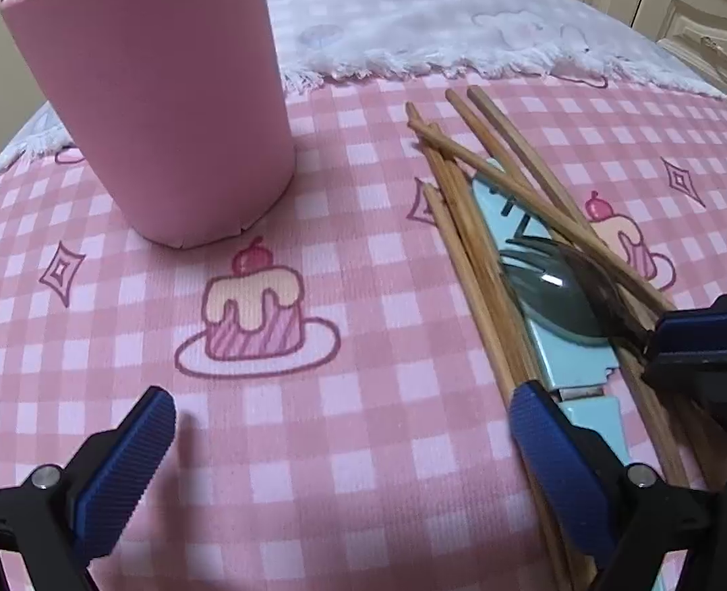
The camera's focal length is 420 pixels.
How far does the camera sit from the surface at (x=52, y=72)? Approximately 0.075 m.
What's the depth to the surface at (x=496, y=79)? It's about 0.197 m away.
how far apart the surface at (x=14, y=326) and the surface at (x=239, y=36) Just about 0.148 m.
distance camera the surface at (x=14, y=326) Its depth is about 0.130 m.
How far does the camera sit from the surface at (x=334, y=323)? That's 0.135 m.
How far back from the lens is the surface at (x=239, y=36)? Somewhere near 0.095 m.
